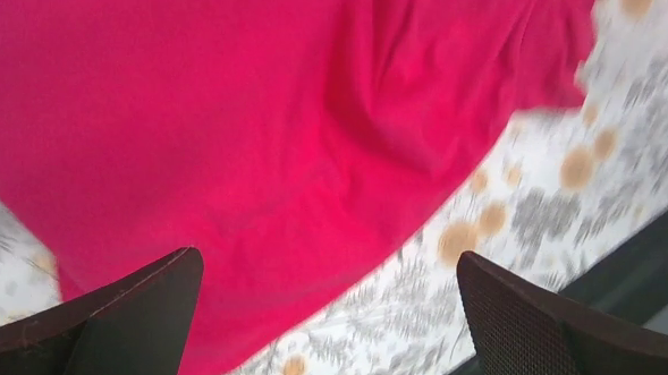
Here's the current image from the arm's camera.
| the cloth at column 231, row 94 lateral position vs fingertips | Left by 6.3 centimetres |
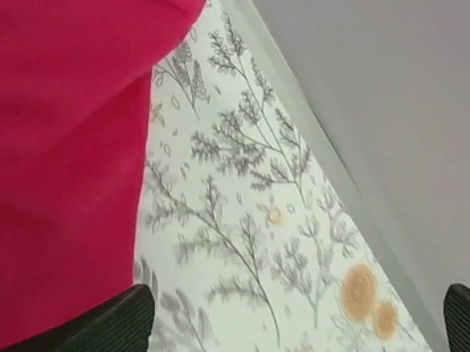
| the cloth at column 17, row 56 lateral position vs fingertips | Left by 10.7 centimetres |
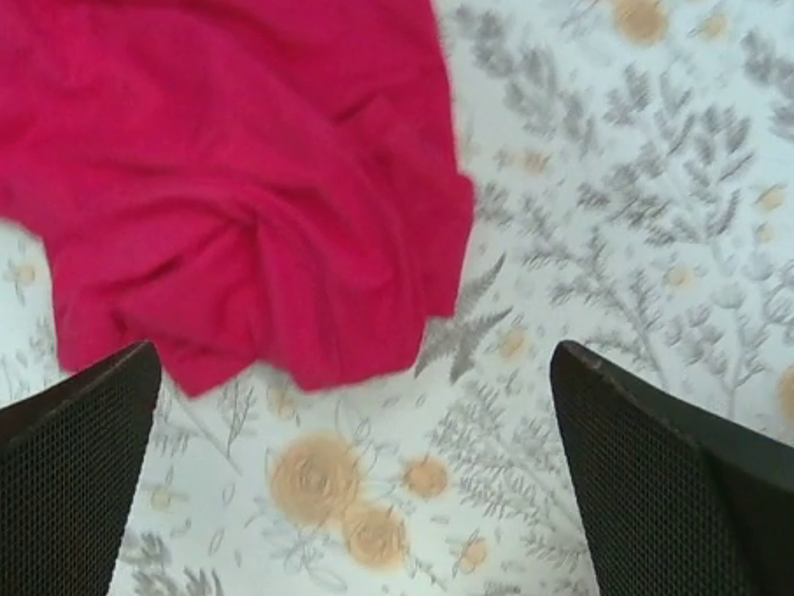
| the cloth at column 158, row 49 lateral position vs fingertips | Left by 10.2 centimetres |
